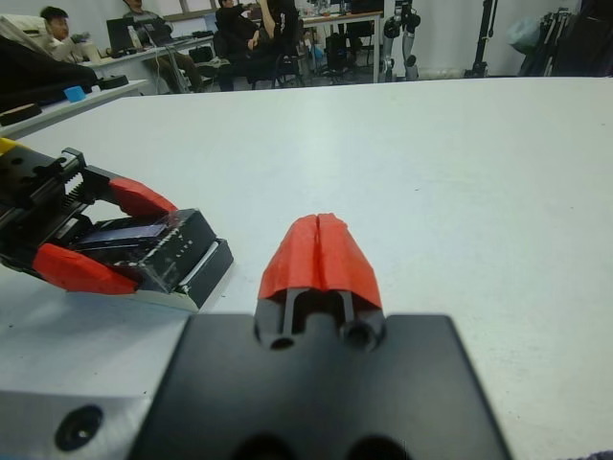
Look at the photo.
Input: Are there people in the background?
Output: Yes, several people are at the back of the room.
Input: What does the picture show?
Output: Two red-fingered grippers are at a white table, one of them around a dark box, with people and desks in the background.
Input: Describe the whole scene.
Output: A closed gripper with red-covered fingers points out over a large white table. On the left, another gripper with red fingers is around a dark box that rests on another box. Behind the table, people sit near desks in a room with various equipment.
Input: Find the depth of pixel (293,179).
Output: Around 30.6 centimetres.
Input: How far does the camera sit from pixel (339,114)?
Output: The depth is 47.4 centimetres.
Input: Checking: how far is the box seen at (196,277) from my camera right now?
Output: That's 17.6 centimetres.
